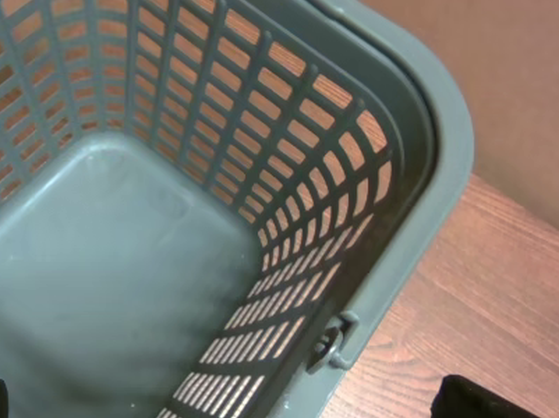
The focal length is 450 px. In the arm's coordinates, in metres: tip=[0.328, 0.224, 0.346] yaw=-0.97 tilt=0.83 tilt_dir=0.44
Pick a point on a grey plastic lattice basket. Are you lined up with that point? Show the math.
Grey plastic lattice basket: at (116, 180)
Spot straight below the gripper: (146, 402)
Error right in the picture ≈ -0.045 m
Error up in the picture ≈ 0.215 m
Picture right, in the arm's axes = (cos(yaw), sin(yaw)) = (cos(-0.97), sin(-0.97)) = (0.565, -0.825)
Picture up, in the arm's axes = (-sin(yaw), cos(yaw)) = (0.825, 0.565)
Move = error right × picture right + error up × picture up = -0.045 × (0.565, -0.825) + 0.215 × (0.825, 0.565) = (0.152, 0.159) m
New position = tip + move = (0.328, 0.224) + (0.152, 0.159) = (0.480, 0.383) m
Length of the move = √(0.152² + 0.159²) = 0.220 m
Lined up (within 0.02 m)? 0.220 ≥ 0.02, so no
